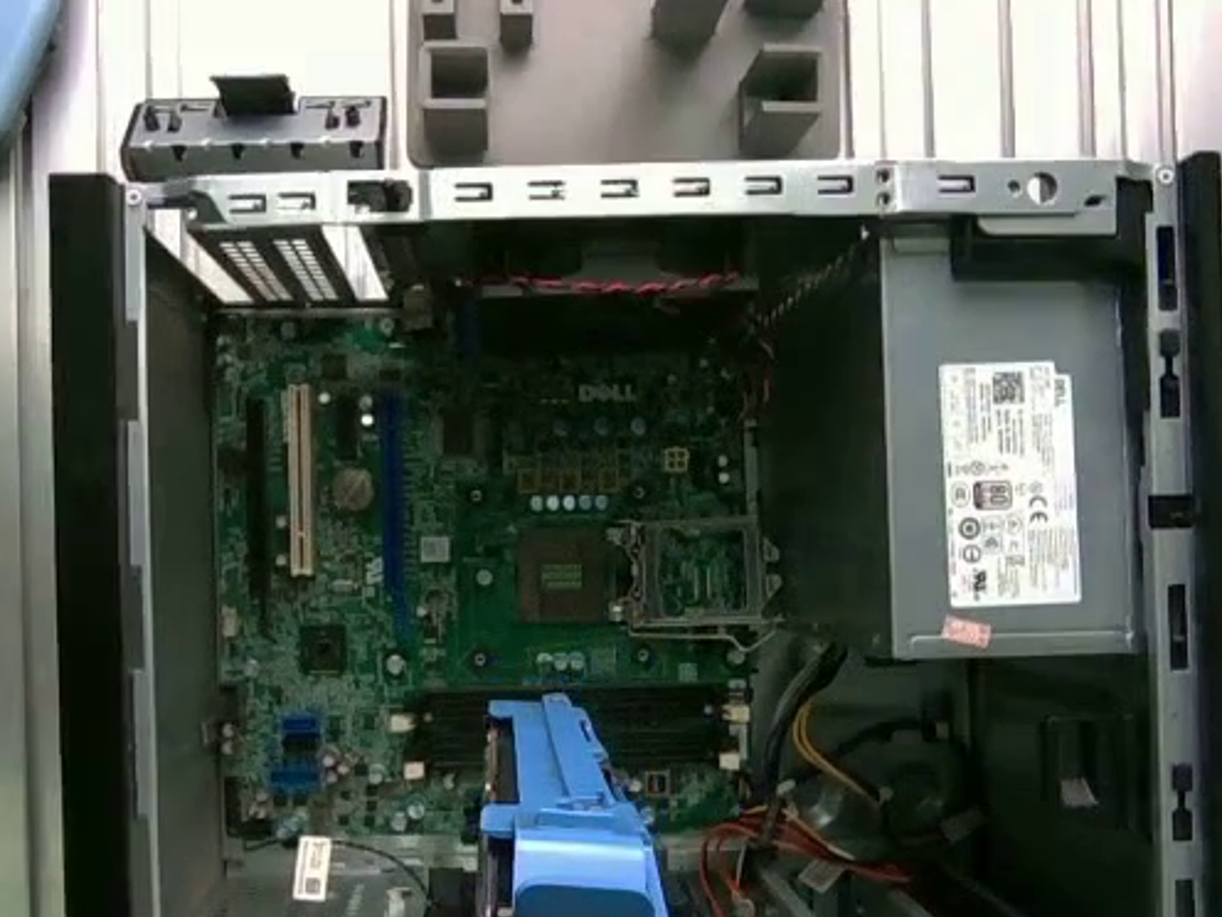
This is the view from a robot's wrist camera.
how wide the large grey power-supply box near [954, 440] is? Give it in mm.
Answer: 131 millimetres
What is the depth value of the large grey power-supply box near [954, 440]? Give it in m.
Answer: About 0.309 metres from the camera.
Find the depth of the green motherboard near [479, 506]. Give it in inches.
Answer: Roughly 17.6 inches.
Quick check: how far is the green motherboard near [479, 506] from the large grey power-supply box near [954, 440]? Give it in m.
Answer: Roughly 0.209 metres.
